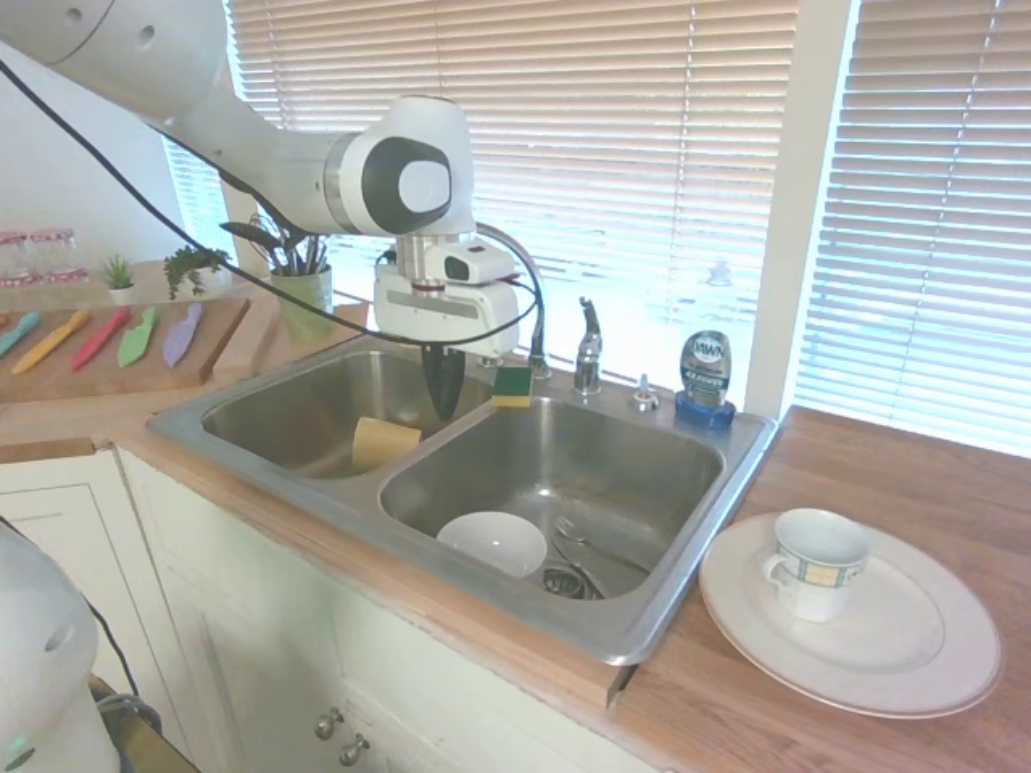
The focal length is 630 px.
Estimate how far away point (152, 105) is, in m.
0.406
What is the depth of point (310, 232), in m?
0.633
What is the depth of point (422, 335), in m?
0.720
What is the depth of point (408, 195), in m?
0.563
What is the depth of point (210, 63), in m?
0.401
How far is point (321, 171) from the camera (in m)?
0.565
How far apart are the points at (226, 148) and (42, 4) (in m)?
0.207
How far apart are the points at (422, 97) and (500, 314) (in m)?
0.220
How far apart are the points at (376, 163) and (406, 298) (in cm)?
20.3
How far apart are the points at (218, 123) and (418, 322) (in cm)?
27.9
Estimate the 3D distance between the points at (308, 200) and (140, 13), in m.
0.232
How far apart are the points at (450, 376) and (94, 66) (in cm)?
43.1
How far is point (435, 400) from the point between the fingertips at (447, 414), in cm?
2.4
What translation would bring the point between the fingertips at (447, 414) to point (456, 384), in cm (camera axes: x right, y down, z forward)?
1.4, -3.7, -2.3
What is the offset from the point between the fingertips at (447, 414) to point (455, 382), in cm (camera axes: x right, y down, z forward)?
1.2, -3.9, -2.6
